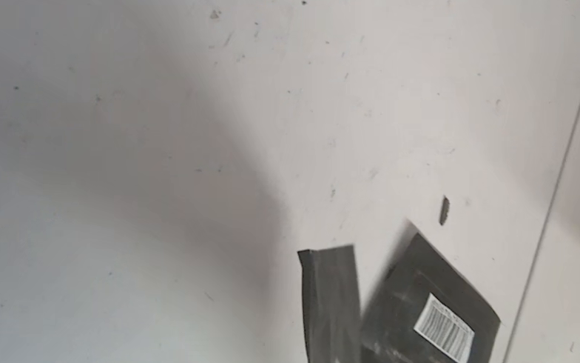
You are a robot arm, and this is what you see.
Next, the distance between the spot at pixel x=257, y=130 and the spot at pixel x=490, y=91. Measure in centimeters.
The distance is about 12.8 centimetres.
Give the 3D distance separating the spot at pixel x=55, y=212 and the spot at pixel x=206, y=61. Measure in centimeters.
I get 6.2 centimetres.
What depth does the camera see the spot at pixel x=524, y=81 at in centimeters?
24.7 centimetres.
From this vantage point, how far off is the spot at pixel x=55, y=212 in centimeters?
It's roughly 14.6 centimetres from the lens.
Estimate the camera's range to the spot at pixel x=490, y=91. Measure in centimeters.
23.5 centimetres, roughly.
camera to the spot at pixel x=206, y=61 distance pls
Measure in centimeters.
Roughly 16.5 centimetres.
